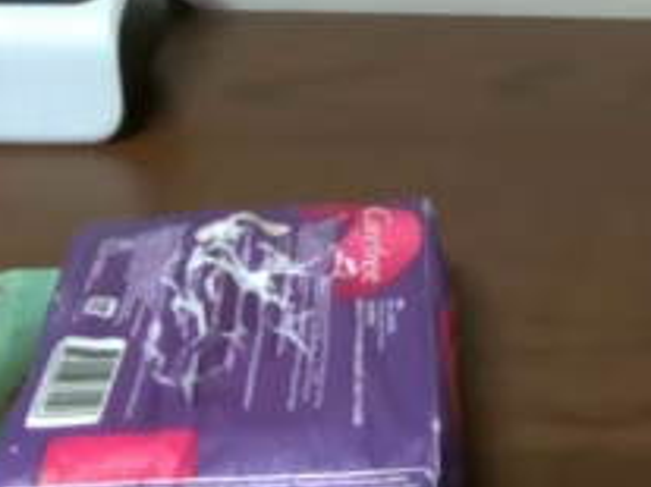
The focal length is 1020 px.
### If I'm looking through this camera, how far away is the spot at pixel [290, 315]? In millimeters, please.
The spot at pixel [290, 315] sits about 292 mm away.

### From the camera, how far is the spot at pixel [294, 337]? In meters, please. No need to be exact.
It's roughly 0.28 m from the lens.

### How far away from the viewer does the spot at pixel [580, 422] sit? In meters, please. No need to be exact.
It's 0.33 m away.

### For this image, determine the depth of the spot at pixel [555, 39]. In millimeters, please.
Around 560 mm.

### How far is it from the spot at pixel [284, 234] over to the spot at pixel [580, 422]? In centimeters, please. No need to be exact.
Roughly 11 cm.

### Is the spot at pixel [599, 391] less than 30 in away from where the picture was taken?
yes

